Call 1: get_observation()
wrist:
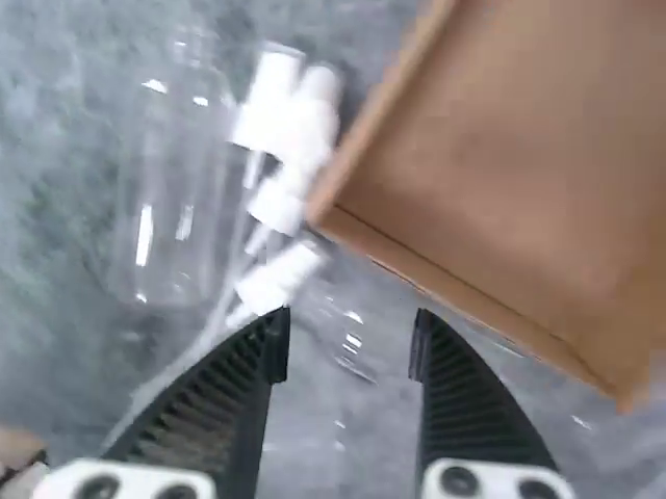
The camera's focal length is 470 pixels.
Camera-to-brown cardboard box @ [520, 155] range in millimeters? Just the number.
209

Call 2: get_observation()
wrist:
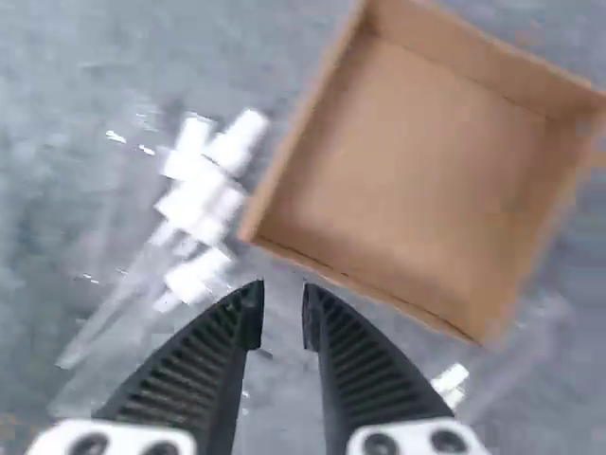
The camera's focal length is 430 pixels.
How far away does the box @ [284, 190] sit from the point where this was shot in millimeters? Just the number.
287

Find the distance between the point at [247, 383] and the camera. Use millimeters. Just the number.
287

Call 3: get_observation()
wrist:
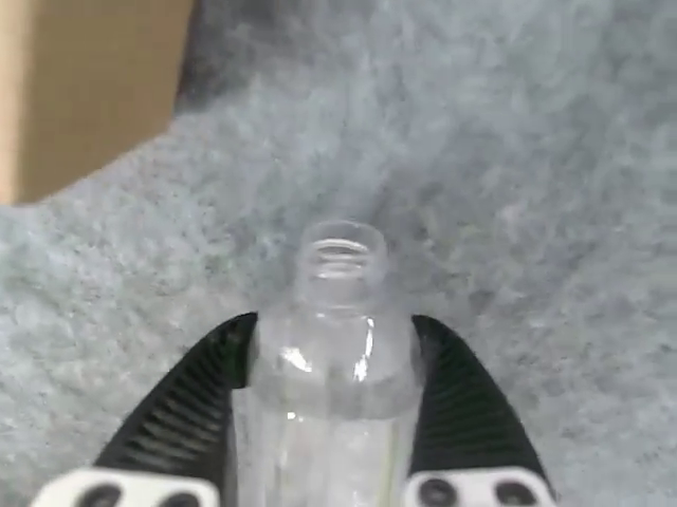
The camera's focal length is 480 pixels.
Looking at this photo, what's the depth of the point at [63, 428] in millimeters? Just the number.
164

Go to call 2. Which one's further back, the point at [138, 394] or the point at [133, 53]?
point at [133, 53]

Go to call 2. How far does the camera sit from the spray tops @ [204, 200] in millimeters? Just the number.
283

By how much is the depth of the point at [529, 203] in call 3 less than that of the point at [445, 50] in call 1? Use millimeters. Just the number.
81

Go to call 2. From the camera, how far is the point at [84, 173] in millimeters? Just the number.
284

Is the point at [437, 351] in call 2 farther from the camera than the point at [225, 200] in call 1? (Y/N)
Y

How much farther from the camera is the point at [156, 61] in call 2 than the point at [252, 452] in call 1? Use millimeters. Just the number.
191

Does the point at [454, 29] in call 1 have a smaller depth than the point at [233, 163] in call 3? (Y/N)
N

